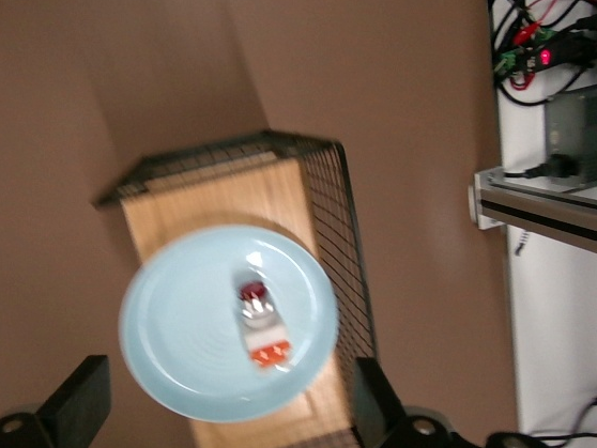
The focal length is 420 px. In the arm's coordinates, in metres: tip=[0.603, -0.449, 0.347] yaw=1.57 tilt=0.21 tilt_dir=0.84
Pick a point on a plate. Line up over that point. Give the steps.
Plate: at (181, 337)
Going straight down, the gripper lands at: (208, 247)
Gap right in the picture ≈ -0.028 m
Gap up in the picture ≈ -0.083 m
Picture right, in the arm's axes = (cos(yaw), sin(yaw)) = (cos(1.57), sin(1.57)) = (0.001, 1.000)
Picture up, in the arm's axes = (-sin(yaw), cos(yaw)) = (-1.000, 0.001)
Move = gap right * picture right + gap up * picture up = -0.028 * (0.001, 1.000) + (-0.083) * (-1.000, 0.001) = (0.083, -0.028) m
Target = tip + move = (0.603, -0.449) + (0.083, -0.028) = (0.686, -0.477) m
Distance to move = sqrt(0.083^2 + (-0.028)^2) = 0.088 m
Lined up to begin with (within 0.02 m)? 0.088 >= 0.02, so no
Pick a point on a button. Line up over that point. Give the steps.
Button: at (260, 321)
Going straight down, the gripper lands at: (208, 247)
Gap right in the picture ≈ 0.042 m
Gap up in the picture ≈ -0.069 m
Picture right, in the arm's axes = (cos(yaw), sin(yaw)) = (cos(1.57), sin(1.57)) = (0.001, 1.000)
Picture up, in the arm's axes = (-sin(yaw), cos(yaw)) = (-1.000, 0.001)
Move = gap right * picture right + gap up * picture up = 0.042 * (0.001, 1.000) + (-0.069) * (-1.000, 0.001) = (0.069, 0.042) m
Target = tip + move = (0.603, -0.449) + (0.069, 0.042) = (0.672, -0.407) m
Distance to move = sqrt(0.069^2 + 0.042^2) = 0.081 m
Lined up to begin with (within 0.02 m)? 0.081 >= 0.02, so no
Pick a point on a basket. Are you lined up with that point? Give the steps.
Basket: at (340, 231)
Going straight down, the gripper lands at: (208, 247)
Gap right in the picture ≈ 0.096 m
Gap up in the picture ≈ 0.022 m
Picture right, in the arm's axes = (cos(yaw), sin(yaw)) = (cos(1.57), sin(1.57)) = (0.001, 1.000)
Picture up, in the arm's axes = (-sin(yaw), cos(yaw)) = (-1.000, 0.001)
Move = gap right * picture right + gap up * picture up = 0.096 * (0.001, 1.000) + 0.022 * (-1.000, 0.001) = (-0.022, 0.096) m
Target = tip + move = (0.603, -0.449) + (-0.022, 0.096) = (0.581, -0.353) m
Distance to move = sqrt((-0.022)^2 + 0.096^2) = 0.098 m
Lined up (within 0.02 m)? 0.098 >= 0.02, so no
